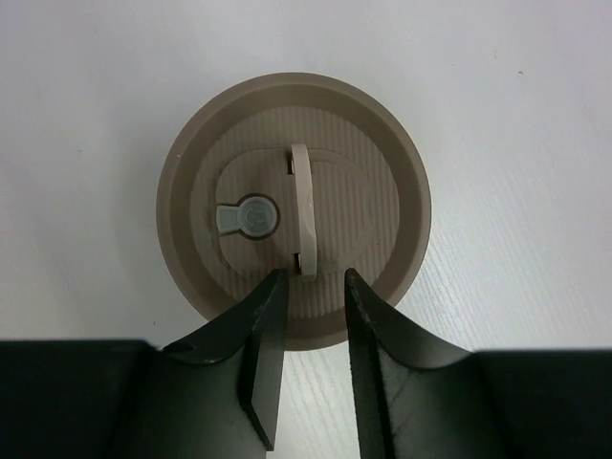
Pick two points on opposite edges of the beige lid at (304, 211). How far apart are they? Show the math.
Physical span ≈ 11.9 cm
Endpoints: (166, 159), (423, 256)
Apparent span = sqrt((423 - 166)^2 + (256 - 159)^2) = 275 px
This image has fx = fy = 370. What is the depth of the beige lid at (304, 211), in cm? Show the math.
Depth = focal length * physical span / apparent span = 370 * 11.9 / 275 = 16.0 cm
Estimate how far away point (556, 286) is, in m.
0.249
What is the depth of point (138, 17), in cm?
21.0
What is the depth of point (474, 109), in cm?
24.4
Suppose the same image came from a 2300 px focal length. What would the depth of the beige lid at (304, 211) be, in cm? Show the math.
Depth = focal length * physical span / apparent span = 2300 * 11.9 / 275 = 99.5 cm
